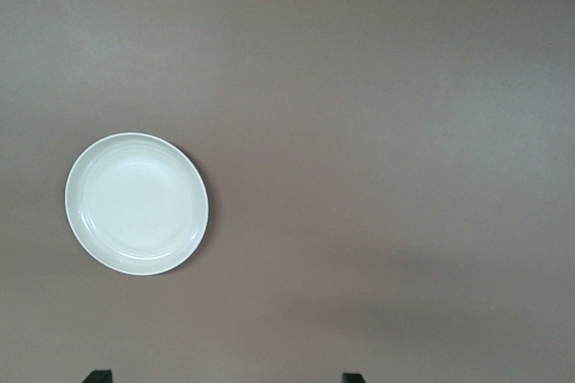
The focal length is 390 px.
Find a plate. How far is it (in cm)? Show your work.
Position in the image: (136, 204)
Edge pixels: (65, 203), (208, 203)
Apparent size = 208 - 65 = 143 px
Actual size ~ 19.9 cm
Depth = focal length * actual size / apparent size = 390 * 19.9 / 143 = 54.3 cm
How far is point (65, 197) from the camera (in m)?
0.53
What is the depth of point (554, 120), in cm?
51.2
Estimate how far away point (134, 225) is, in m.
0.56
